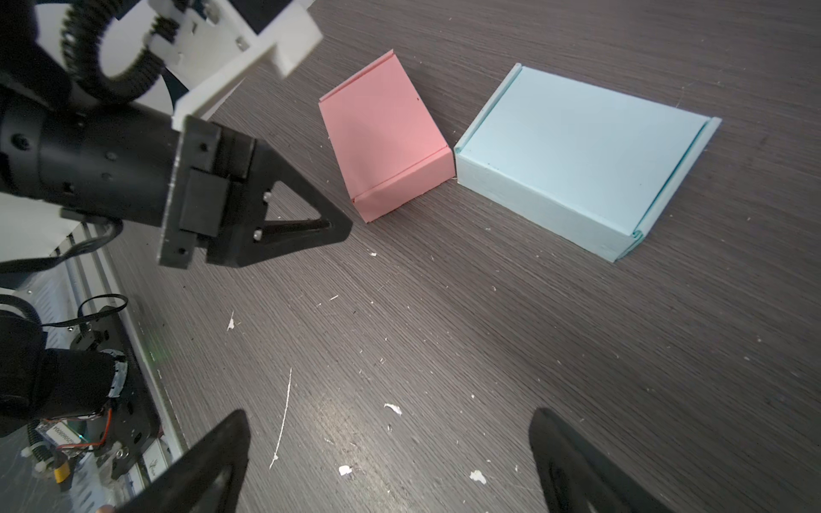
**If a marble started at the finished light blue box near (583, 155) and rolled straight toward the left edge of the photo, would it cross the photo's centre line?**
Yes.

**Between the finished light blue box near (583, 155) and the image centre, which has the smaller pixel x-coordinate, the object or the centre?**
The centre.

